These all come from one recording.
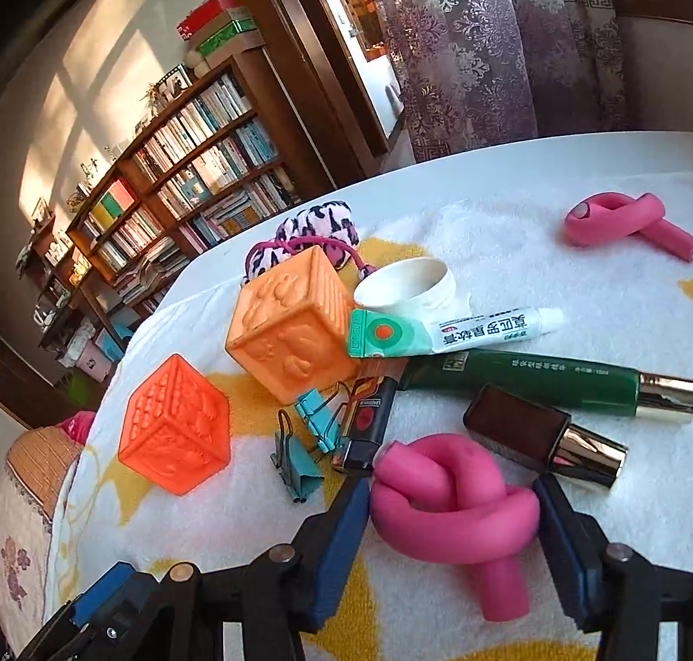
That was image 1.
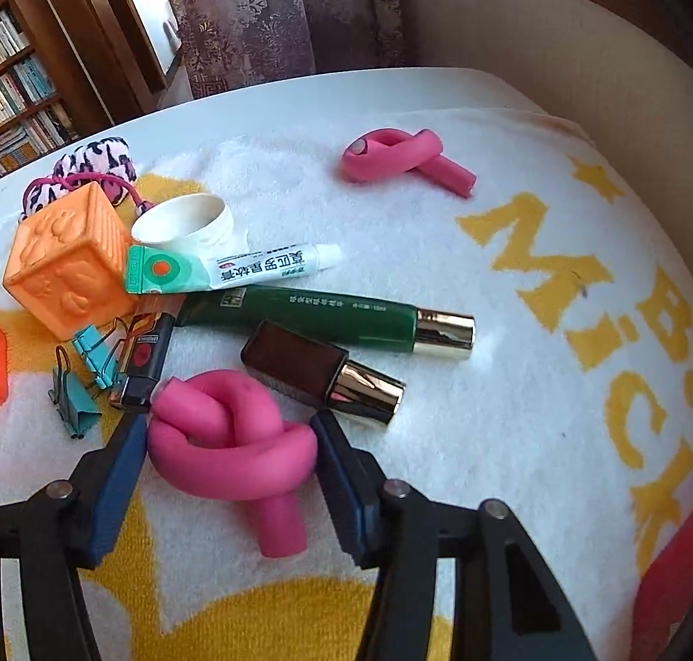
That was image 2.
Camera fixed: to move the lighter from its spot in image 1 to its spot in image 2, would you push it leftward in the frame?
Yes.

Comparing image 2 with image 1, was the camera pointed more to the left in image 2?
No.

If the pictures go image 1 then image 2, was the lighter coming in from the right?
Yes.

